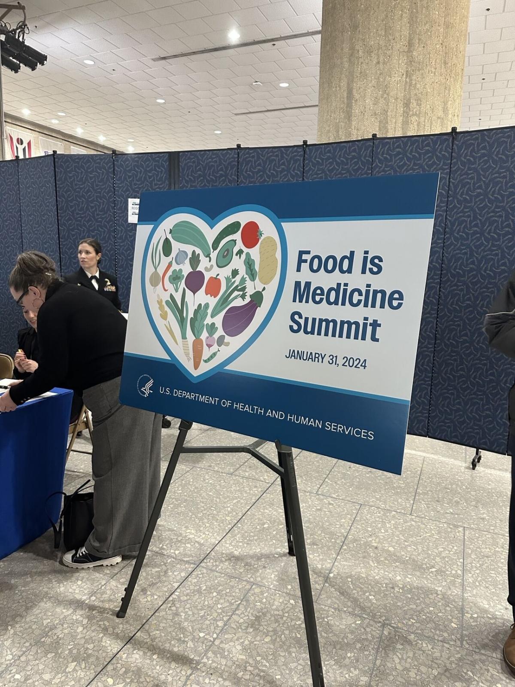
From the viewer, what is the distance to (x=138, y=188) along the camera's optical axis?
405 cm

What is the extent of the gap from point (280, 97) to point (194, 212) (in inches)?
338

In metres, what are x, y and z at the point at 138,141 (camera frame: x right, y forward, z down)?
(-3.31, 12.52, -5.61)

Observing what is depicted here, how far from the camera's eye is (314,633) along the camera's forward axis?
1382mm

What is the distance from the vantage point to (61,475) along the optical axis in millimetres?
2297

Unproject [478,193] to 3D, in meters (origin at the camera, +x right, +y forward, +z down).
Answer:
(1.46, 2.97, -0.98)

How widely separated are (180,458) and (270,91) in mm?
7764

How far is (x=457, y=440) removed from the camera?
3250 mm

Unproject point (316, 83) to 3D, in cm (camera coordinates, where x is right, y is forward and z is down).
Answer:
(105, 805, -464)

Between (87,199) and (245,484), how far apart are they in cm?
305

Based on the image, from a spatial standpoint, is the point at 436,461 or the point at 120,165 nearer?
the point at 436,461

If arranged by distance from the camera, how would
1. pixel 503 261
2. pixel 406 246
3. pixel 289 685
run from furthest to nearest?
pixel 503 261 > pixel 289 685 > pixel 406 246

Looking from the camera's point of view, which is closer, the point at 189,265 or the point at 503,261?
the point at 189,265

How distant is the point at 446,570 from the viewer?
209cm

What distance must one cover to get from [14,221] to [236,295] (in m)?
4.26

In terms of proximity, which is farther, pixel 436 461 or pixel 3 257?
pixel 3 257

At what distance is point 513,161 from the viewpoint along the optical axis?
2.86m

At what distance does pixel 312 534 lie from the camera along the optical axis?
2.34 metres

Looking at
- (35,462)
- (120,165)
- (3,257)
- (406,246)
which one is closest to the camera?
(406,246)

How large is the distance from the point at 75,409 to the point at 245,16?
5.71m

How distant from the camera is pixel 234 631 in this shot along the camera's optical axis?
67.5 inches

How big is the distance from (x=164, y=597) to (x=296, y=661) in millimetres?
601

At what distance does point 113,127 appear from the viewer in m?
11.3
